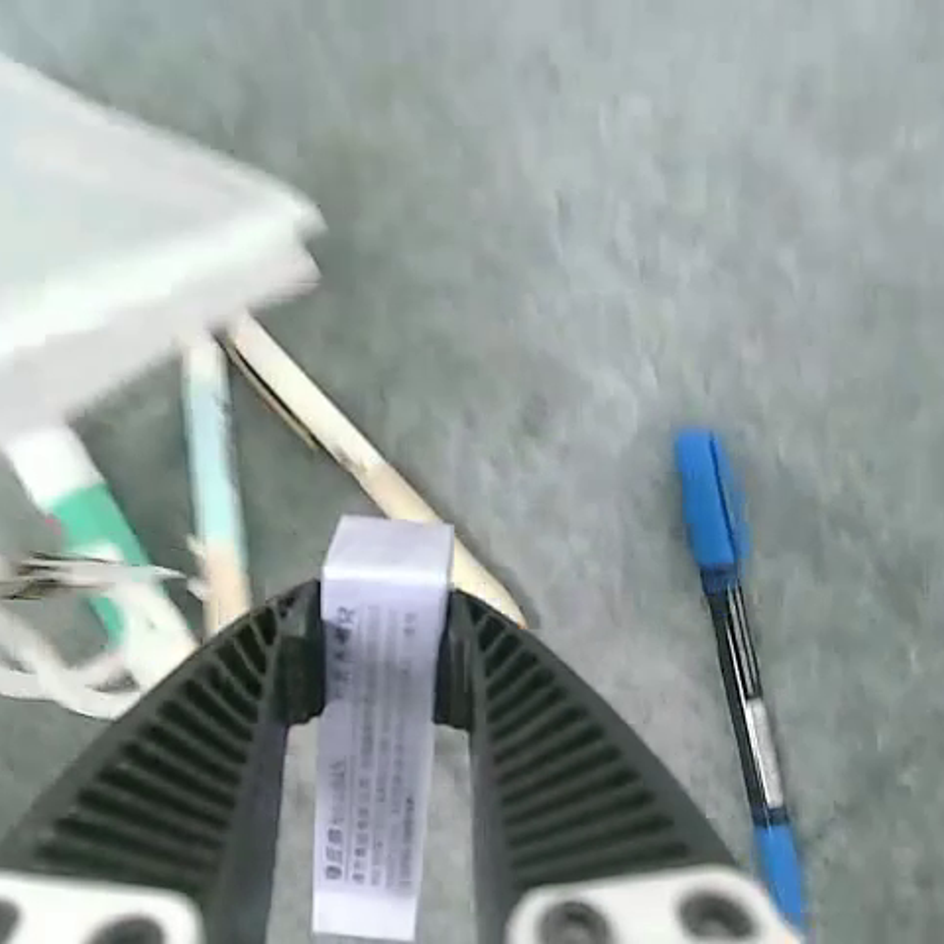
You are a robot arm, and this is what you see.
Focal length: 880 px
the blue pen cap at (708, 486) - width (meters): 0.018
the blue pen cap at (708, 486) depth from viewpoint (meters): 0.271
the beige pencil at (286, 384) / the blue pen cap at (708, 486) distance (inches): 5.3
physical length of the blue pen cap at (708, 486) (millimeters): 44
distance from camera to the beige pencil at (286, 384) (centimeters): 27.5
